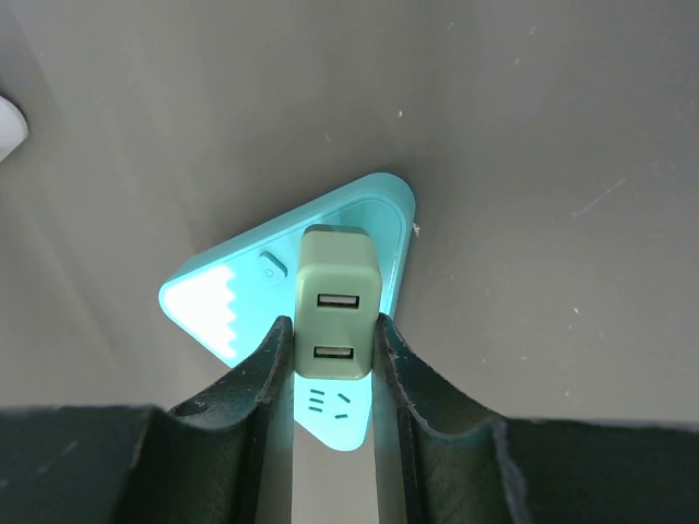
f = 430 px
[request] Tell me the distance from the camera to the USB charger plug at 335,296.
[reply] 12.9 cm
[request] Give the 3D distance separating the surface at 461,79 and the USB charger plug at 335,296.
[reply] 10.2 cm
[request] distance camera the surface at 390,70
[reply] 17.6 cm
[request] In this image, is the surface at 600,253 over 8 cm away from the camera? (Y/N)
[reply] Y
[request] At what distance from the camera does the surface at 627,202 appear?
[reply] 16.1 cm
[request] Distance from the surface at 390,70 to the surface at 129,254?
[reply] 21.7 cm
